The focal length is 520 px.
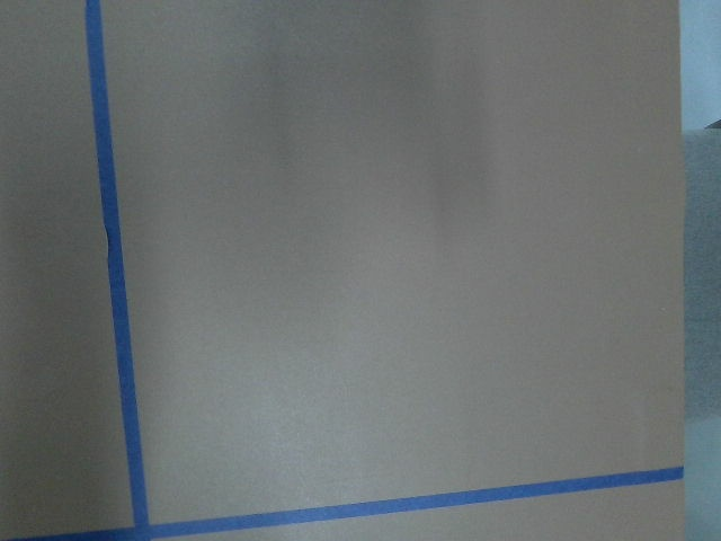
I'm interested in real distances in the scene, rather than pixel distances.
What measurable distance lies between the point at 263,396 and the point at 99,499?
0.130m

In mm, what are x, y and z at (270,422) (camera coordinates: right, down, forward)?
(-63, 106, 360)

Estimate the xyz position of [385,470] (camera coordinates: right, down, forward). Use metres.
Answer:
(0.017, 0.144, 0.371)

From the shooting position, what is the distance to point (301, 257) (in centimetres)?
35.4

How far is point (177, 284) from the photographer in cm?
34.7

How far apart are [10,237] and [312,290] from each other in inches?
7.73

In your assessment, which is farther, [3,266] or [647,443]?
[647,443]

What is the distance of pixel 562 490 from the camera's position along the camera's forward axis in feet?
1.268

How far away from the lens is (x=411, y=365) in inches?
14.47

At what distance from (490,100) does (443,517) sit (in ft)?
0.980

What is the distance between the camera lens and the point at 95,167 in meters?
0.336

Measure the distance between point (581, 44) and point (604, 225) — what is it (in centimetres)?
12.8

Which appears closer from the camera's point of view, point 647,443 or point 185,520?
point 185,520

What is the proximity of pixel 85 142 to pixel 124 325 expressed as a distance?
4.75 inches

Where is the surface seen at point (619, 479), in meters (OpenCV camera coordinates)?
(0.193, 0.158, 0.390)

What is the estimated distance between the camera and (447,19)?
13.82 inches

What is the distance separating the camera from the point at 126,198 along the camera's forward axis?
13.36 inches

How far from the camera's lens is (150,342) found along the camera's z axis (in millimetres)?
348

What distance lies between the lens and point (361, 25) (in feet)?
1.134

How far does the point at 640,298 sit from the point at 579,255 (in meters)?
0.057
